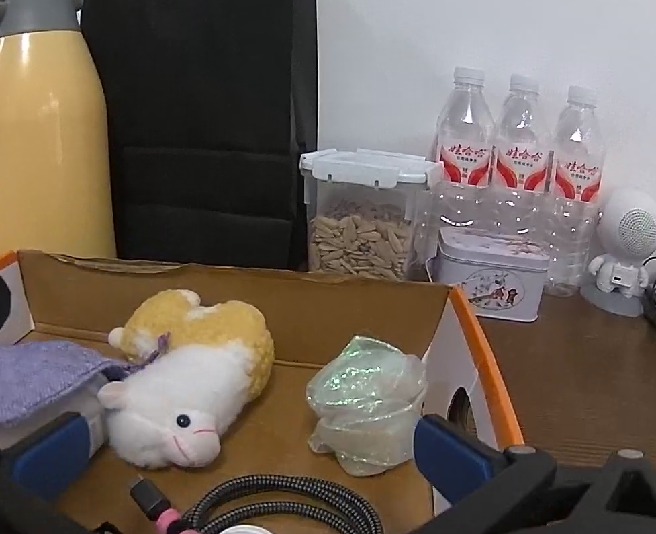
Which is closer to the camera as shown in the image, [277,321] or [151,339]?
[151,339]

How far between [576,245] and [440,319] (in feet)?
0.875

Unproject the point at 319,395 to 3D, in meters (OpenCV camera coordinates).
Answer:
(-0.004, 0.063, 0.240)

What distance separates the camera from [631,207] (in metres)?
0.460

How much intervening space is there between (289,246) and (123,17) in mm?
303

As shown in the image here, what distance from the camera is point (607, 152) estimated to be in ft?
1.637

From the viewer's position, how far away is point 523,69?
0.493 metres

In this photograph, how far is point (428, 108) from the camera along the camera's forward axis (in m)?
0.528

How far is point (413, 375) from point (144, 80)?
40.5cm

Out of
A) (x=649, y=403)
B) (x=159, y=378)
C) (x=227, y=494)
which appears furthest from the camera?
(x=649, y=403)

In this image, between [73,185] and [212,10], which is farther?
[212,10]

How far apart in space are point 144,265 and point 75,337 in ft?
0.289

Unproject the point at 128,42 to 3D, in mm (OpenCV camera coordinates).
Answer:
(-201, -240, 458)

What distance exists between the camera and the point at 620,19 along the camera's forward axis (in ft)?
1.462

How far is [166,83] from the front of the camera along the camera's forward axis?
463 mm

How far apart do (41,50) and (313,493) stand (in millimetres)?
399

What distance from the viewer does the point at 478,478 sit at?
0.097 m

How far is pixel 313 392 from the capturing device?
24.4 centimetres

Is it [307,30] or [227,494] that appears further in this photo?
[307,30]

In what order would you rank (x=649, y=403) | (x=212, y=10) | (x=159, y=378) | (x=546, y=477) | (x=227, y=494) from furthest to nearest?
(x=212, y=10) → (x=649, y=403) → (x=159, y=378) → (x=227, y=494) → (x=546, y=477)

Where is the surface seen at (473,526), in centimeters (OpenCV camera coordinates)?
(2.3, 3.8, 6.5)

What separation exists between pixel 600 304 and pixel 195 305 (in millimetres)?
431

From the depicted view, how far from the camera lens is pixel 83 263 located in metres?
0.330
